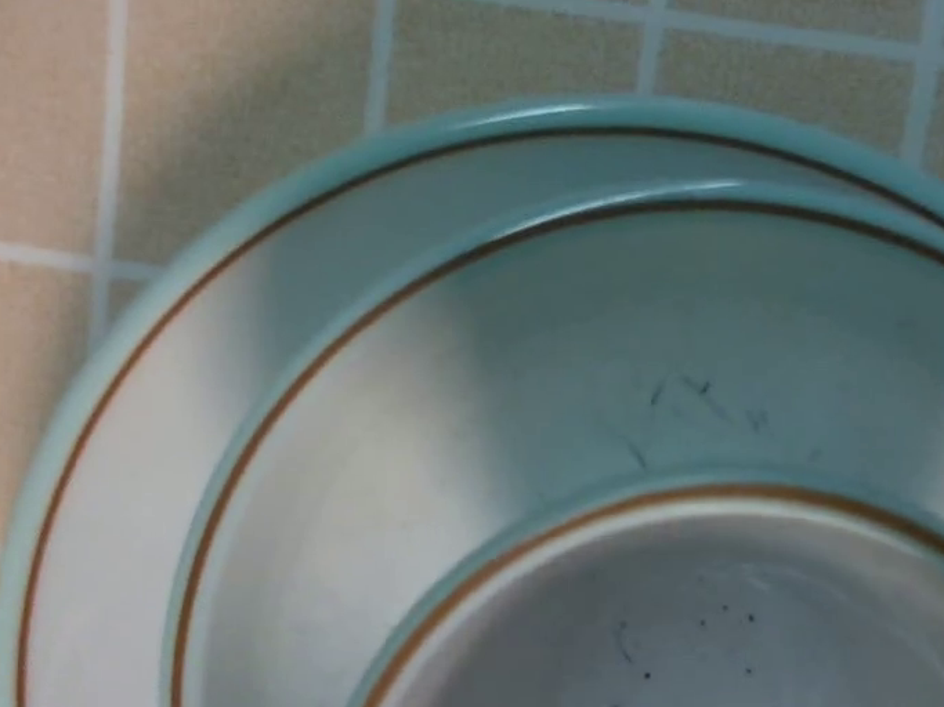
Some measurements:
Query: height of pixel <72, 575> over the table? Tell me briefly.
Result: Its height is 1.5 centimetres.
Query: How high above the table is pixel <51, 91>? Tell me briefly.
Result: It's 0.0 centimetres up.
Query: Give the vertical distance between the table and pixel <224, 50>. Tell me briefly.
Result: Its height is 0.0 centimetres.
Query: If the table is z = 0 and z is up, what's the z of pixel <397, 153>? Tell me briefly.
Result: It's 1.9 centimetres up.
